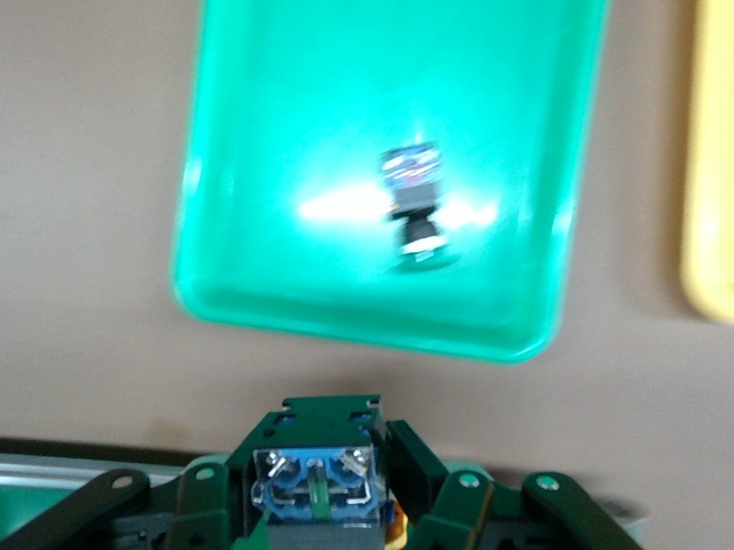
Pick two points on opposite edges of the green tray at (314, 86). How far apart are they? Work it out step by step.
Physical span ≈ 25.2 cm
Edge pixels: (190, 134), (576, 184)
Apparent span = √((576 − 190)² + (184 − 134)²) = 389 px
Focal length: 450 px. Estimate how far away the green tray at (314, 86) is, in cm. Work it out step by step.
Distance = focal length × physical span / apparent span = 450 × 25.2 / 389 = 29.2 cm
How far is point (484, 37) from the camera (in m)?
0.301
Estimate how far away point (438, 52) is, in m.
0.303
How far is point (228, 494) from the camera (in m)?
0.105
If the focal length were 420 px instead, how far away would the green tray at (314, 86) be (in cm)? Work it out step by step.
Distance = focal length × physical span / apparent span = 420 × 25.2 / 389 = 27.2 cm
